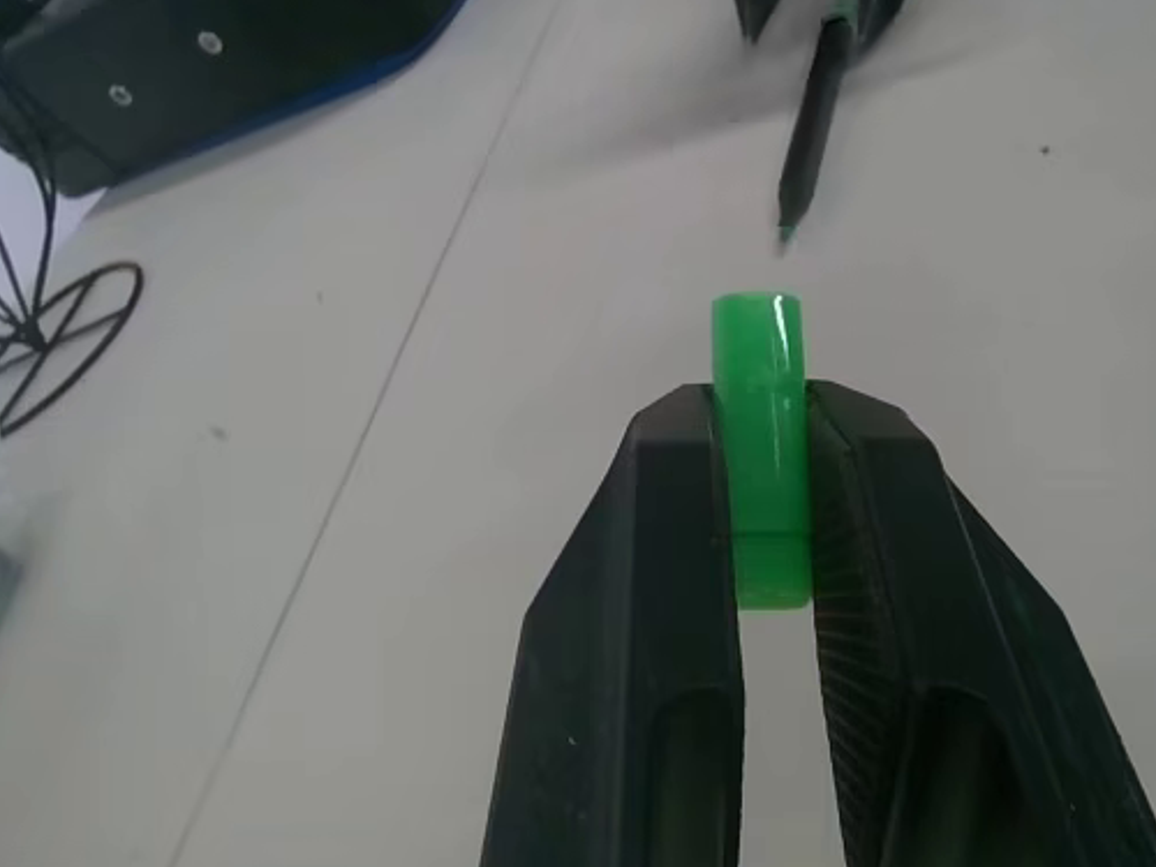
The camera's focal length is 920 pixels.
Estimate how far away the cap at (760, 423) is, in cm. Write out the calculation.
Real size ~ 3.2 cm
Edge pixels: (755, 292), (768, 608)
Apparent size = sqrt((768 - 755)**2 + (608 - 292)**2) = 316 px
Distance from the camera = focal length * real size / apparent size = 920 * 3.2 / 316 = 9.3 cm
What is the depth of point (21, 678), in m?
0.318
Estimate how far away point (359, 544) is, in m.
0.274
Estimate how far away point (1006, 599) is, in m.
0.066
